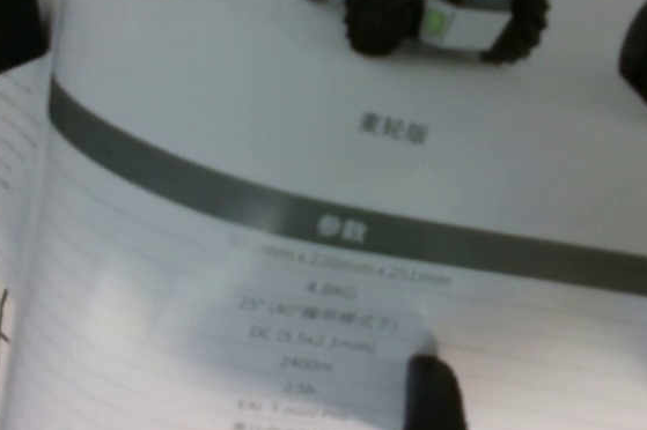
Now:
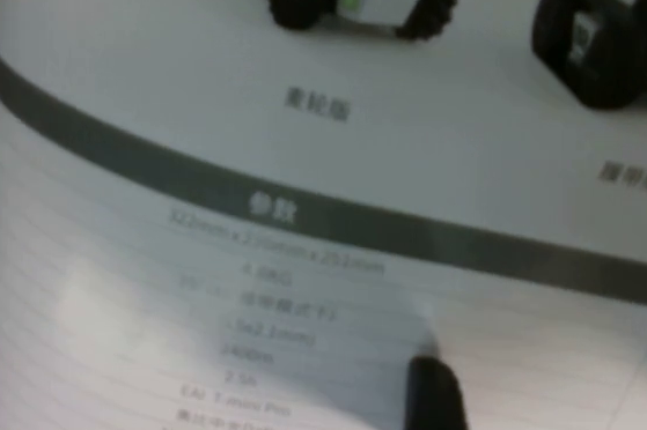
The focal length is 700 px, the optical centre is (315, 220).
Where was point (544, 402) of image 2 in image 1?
out of view
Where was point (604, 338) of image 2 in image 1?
out of view
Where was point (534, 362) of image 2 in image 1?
out of view
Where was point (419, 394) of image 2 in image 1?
on the gripper
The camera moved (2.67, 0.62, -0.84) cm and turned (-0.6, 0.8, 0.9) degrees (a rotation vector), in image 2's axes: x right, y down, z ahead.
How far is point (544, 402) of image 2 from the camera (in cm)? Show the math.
Match in image 1: out of view, so can't triangulate
Depth by eye ~ 13.0 cm
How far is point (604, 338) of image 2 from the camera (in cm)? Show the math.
Match in image 1: out of view, so can't triangulate
Depth by eye ~ 12.4 cm
